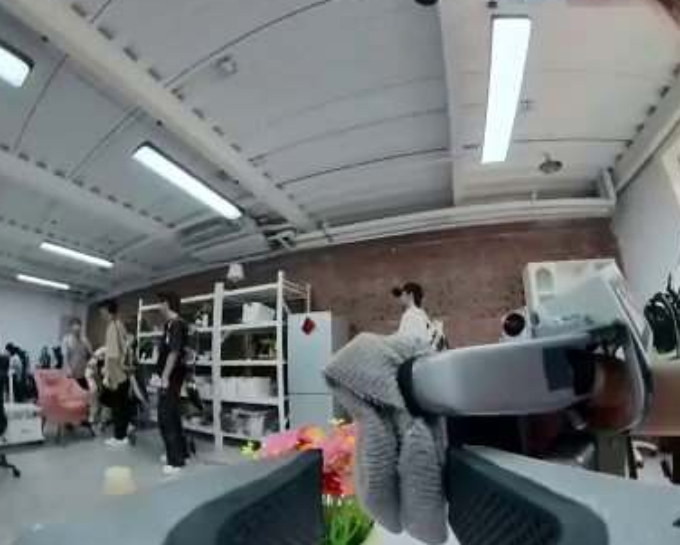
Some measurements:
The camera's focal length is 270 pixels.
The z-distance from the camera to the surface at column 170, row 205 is 353.0 cm.
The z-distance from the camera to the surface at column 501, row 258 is 292.4 cm.
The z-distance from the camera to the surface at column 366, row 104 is 211.4 cm.
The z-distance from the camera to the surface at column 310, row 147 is 264.4 cm.
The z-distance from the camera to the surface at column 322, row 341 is 284.7 cm.
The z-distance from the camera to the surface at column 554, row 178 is 259.3 cm.
